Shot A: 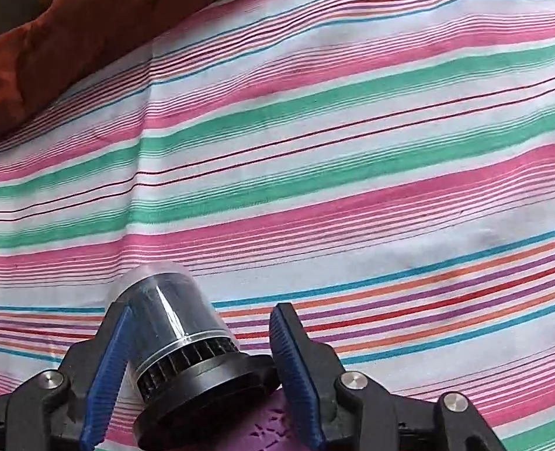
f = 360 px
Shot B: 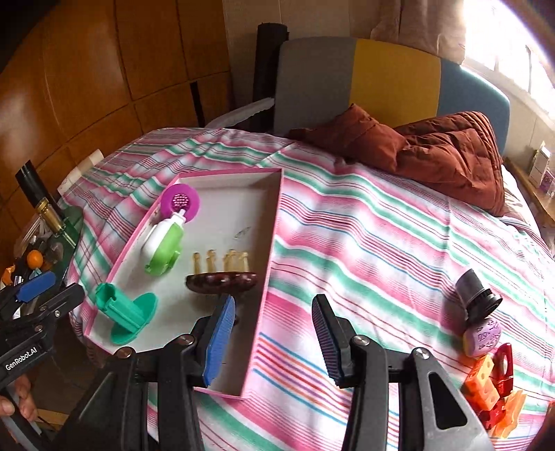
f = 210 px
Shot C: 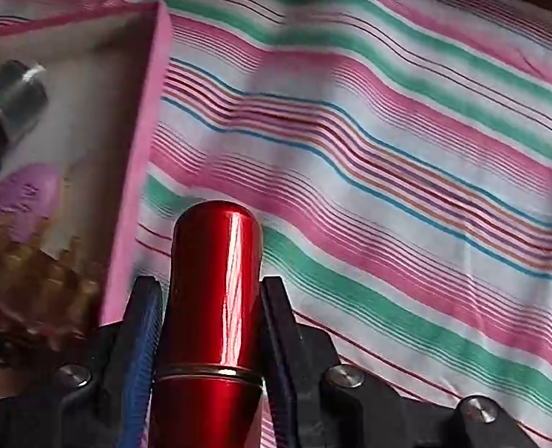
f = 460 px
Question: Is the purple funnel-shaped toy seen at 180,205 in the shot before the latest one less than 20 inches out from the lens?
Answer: Yes.

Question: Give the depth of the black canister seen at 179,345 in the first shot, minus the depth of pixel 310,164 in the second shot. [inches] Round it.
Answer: -10

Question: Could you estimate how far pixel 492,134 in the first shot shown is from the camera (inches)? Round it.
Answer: 6

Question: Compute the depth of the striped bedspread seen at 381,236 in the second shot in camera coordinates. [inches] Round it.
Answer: 10

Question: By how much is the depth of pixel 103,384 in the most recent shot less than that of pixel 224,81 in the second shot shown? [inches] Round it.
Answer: 39

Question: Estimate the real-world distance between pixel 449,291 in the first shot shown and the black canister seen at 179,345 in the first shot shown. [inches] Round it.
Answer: 4

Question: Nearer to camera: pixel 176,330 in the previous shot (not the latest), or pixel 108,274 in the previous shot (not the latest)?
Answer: pixel 176,330 in the previous shot (not the latest)

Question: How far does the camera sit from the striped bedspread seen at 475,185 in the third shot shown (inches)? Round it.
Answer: 9

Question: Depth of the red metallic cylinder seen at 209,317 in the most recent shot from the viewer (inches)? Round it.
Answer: 4

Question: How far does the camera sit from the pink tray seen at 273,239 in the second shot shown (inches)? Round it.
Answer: 8

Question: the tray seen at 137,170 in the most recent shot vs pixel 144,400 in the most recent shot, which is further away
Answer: tray seen at 137,170 in the most recent shot

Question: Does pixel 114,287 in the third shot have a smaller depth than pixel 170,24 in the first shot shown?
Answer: Yes.

